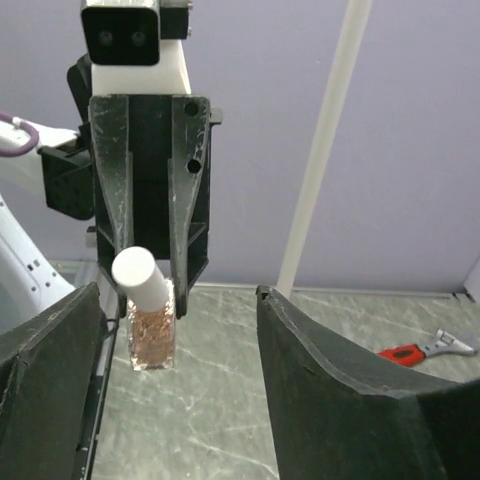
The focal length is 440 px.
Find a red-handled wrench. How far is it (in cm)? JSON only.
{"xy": [409, 354], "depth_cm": 70.6}
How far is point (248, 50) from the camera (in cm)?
65.4
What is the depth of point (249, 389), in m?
0.646
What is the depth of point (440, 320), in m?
0.803
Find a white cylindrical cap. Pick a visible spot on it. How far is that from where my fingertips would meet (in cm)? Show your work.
Where the fingertips would meet: at (175, 292), depth ≈ 14.9 cm
White cylindrical cap: at (135, 270), depth ≈ 15.5 cm
Forward = object depth − fingertip depth = 15.5 − 14.9 = 0.6 cm
Right of the fingertips ≈ -1.4 cm
Down from the fingertips ≈ -0.7 cm
Total distance = √(forward² + right² + down²) = √(0.6² + (-1.4)² + (-0.7)²) = 1.7 cm
